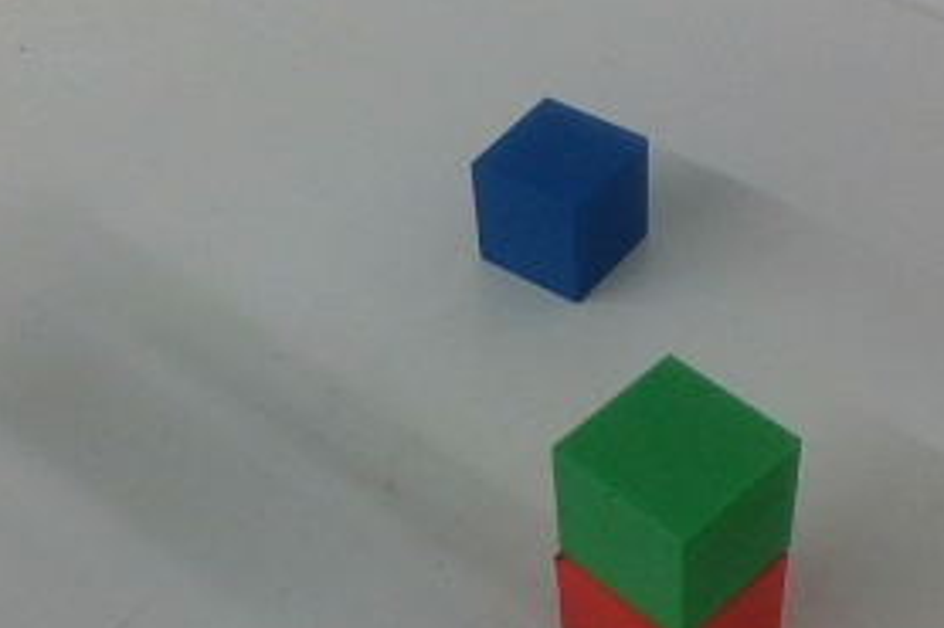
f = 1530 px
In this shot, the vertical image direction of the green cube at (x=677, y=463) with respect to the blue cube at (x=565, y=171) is down.
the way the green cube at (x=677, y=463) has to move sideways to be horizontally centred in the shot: left.
